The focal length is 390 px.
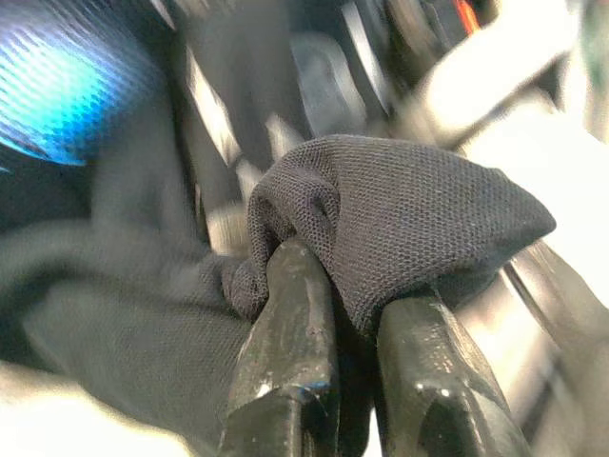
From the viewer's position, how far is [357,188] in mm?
81

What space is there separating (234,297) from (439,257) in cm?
5.8

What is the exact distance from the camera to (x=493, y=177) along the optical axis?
0.239 ft

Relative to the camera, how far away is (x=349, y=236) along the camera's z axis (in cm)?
7.6

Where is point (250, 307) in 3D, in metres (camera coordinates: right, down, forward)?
(-0.015, 0.021, 0.103)

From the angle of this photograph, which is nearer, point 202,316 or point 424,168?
point 424,168

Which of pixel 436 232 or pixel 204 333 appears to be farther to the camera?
pixel 204 333

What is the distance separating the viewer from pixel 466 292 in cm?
7.3

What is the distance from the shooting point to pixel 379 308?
0.218 feet

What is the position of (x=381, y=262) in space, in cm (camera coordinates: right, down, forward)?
(1.3, 0.6, 6.7)

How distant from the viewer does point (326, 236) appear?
0.082 meters

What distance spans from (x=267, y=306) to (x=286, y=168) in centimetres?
3.9

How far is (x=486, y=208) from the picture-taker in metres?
0.069

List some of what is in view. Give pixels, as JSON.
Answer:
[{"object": "dark mesh cloth", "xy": [400, 219]}]

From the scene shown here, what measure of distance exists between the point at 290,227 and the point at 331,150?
0.067 ft

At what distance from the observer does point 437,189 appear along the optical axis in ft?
0.231
